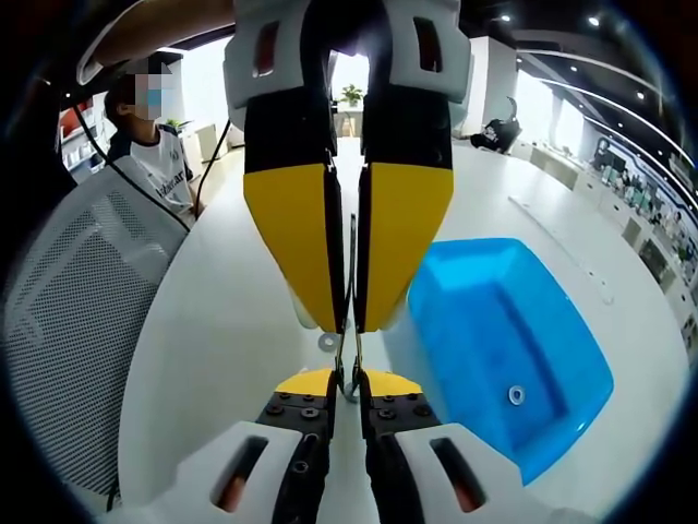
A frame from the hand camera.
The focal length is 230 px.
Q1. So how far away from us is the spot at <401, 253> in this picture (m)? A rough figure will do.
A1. 0.06

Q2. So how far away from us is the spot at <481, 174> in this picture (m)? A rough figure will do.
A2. 0.48

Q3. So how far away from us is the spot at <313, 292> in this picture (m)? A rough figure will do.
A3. 0.06

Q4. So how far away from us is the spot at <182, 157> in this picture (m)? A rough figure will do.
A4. 0.63

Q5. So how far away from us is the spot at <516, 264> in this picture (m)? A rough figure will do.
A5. 0.18

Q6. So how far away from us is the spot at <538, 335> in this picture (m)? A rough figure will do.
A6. 0.14

